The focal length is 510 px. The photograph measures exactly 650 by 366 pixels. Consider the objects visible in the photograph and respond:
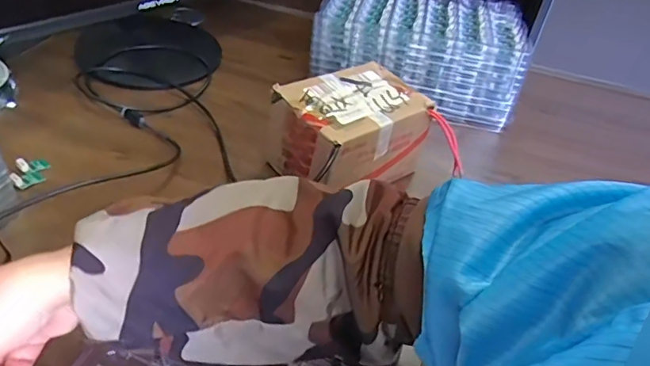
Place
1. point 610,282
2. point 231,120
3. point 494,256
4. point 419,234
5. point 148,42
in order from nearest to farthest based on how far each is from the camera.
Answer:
point 610,282, point 494,256, point 419,234, point 231,120, point 148,42

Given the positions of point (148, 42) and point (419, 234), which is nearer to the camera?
point (419, 234)

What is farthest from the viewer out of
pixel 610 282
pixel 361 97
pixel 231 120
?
pixel 231 120

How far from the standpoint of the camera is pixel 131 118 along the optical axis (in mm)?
587

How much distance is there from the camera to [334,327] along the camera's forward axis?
13.34 inches

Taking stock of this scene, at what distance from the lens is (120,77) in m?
0.64

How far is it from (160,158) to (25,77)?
262 millimetres

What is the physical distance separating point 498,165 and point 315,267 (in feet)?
1.22

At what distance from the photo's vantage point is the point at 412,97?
53.6cm

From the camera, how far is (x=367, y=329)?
327 mm

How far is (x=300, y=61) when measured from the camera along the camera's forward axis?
0.74 meters

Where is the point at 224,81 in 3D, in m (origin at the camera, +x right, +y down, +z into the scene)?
(-0.138, -0.139, 0.699)

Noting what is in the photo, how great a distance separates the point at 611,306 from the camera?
0.705 ft

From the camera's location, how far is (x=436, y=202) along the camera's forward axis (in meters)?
0.32

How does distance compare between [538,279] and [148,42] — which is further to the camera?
[148,42]

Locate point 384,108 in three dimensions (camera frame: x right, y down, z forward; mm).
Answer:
(60, -76, 515)

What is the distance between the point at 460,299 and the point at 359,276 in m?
0.07

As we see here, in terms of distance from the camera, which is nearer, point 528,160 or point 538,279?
point 538,279

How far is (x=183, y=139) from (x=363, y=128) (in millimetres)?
215

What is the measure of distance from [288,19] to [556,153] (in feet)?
1.54

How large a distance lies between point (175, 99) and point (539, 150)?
18.09 inches

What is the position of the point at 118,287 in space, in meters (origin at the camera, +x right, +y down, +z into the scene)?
(-0.119, 0.061, 0.295)

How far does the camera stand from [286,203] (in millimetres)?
332
